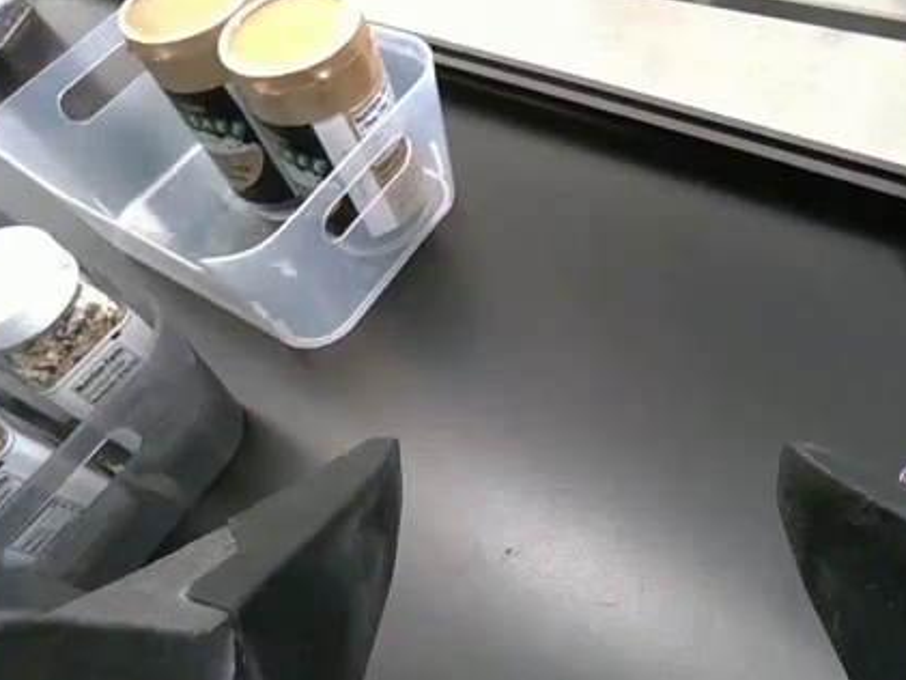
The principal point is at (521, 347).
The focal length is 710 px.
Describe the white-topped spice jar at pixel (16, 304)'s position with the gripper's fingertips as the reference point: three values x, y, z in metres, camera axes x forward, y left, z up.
[0.120, 0.178, 0.034]

